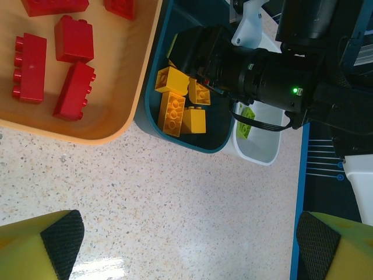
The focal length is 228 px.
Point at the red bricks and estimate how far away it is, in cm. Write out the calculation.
Location: (73, 90)
Opposite edges: (66, 119), (85, 63)
Apparent size = √((85 − 66)² + (119 − 63)²) = 59 px
Physical size ≈ 6.5 cm
Depth = focal length × physical size ÷ apparent size = 228 × 6.5 ÷ 59 = 25.1 cm
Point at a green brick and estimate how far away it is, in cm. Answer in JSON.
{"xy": [244, 129], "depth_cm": 47.7}
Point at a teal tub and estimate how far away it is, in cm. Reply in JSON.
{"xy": [215, 131], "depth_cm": 37.5}
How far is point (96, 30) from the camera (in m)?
0.29
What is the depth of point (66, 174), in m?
0.27
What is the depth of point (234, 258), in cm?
48.2
